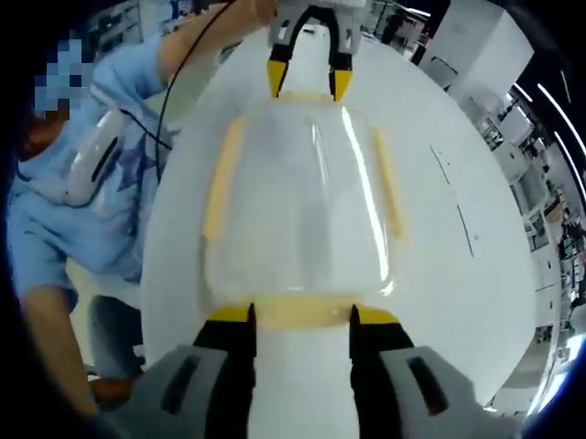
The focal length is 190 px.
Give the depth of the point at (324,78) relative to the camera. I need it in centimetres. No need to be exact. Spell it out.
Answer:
forty-one centimetres
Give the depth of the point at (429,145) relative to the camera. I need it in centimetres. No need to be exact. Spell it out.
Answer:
thirty-seven centimetres
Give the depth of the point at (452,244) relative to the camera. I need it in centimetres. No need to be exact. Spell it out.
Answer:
twenty-seven centimetres
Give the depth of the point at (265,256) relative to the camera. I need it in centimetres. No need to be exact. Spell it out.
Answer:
eighteen centimetres
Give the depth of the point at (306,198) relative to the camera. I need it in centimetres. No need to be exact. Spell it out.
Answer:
twenty-one centimetres
